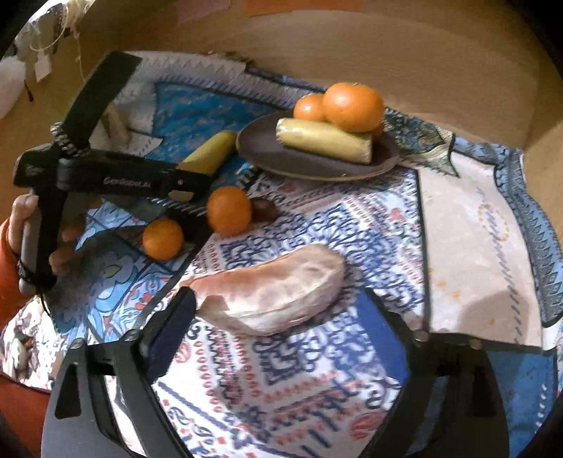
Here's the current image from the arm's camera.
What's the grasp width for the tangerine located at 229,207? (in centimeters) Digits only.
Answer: 3.3
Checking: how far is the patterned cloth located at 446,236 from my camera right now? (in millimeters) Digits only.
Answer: 150
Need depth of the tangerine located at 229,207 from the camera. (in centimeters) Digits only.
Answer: 15.2
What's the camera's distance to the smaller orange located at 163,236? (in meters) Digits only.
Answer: 0.145
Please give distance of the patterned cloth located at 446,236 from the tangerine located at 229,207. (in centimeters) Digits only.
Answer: 18.7
